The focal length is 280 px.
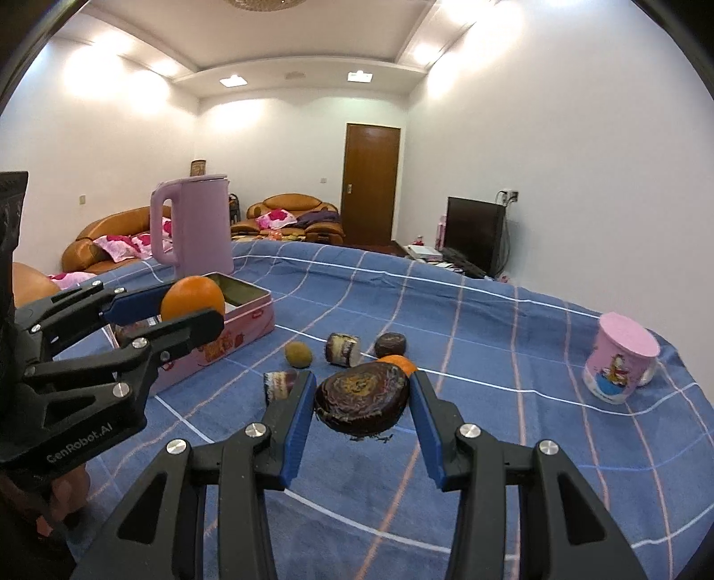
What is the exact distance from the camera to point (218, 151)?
357.6cm

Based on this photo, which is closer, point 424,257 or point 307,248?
point 307,248

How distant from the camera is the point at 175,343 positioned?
101 mm

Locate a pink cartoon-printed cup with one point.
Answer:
(620, 357)

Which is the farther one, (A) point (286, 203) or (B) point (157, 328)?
(A) point (286, 203)

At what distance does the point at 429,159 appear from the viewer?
2.854m

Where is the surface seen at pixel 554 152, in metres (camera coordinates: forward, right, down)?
(0.977, 1.006, -0.801)

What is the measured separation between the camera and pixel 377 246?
456.6 centimetres

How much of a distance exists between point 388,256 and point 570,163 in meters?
1.209

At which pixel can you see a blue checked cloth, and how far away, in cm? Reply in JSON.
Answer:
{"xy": [469, 321], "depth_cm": 37.3}

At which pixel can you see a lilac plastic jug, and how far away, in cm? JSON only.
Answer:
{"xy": [197, 223], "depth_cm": 44.4}

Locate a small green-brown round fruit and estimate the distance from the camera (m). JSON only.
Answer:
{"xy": [298, 355], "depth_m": 0.269}

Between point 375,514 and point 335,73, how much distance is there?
4565mm

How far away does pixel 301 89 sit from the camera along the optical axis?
3359 millimetres

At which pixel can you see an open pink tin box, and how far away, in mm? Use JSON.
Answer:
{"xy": [250, 312], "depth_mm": 299}

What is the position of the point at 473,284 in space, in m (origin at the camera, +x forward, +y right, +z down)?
(0.396, 0.173, -0.034)

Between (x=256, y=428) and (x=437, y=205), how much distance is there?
9.855 feet

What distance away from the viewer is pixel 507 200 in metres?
1.456

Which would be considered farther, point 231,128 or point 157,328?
point 231,128

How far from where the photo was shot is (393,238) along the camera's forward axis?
15.129ft

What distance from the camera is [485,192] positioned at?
1763 millimetres

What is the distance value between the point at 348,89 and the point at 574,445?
4977 millimetres
